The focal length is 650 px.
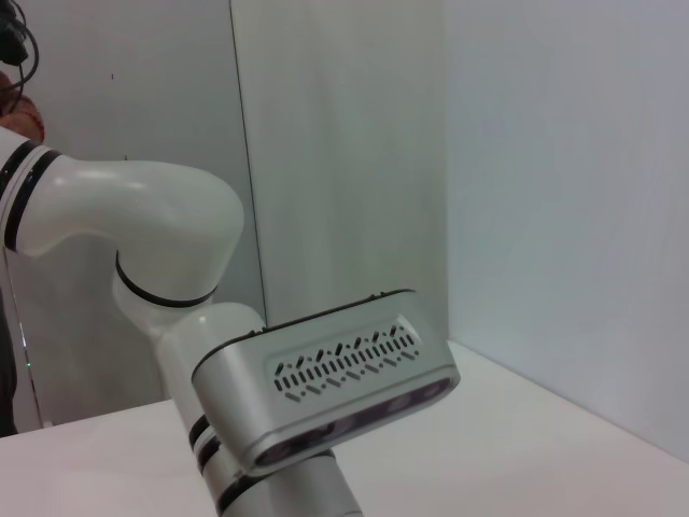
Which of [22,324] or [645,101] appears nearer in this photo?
[645,101]

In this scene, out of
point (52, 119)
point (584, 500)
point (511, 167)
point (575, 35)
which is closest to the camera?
point (584, 500)

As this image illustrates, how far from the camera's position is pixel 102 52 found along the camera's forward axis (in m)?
1.518

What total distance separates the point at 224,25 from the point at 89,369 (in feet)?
2.995

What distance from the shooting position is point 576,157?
0.618m

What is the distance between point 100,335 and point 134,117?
540 millimetres

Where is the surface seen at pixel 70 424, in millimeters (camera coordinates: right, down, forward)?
(-289, 169, 676)

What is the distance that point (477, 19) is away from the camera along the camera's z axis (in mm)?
724

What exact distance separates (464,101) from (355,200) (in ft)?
1.859

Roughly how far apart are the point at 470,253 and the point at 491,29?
255 mm

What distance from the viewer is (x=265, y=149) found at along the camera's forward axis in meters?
1.681

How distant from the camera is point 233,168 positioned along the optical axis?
5.595 feet

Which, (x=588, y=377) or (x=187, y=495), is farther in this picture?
(x=588, y=377)

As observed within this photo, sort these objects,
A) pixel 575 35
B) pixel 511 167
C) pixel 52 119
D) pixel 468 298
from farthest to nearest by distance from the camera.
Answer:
pixel 52 119 > pixel 468 298 > pixel 511 167 > pixel 575 35

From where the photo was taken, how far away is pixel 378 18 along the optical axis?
114.7 centimetres

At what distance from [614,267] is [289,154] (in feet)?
3.513

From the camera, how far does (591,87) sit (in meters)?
0.591

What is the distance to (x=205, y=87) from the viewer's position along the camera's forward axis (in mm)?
1633

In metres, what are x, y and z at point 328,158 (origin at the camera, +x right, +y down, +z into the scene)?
(-0.048, -0.217, 1.389)

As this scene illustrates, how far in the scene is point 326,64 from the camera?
4.363 ft

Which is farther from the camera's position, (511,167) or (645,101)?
(511,167)

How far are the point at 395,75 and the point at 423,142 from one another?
0.444 feet

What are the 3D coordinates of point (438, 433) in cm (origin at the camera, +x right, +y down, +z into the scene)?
(8.4, 16.6, 62.8)
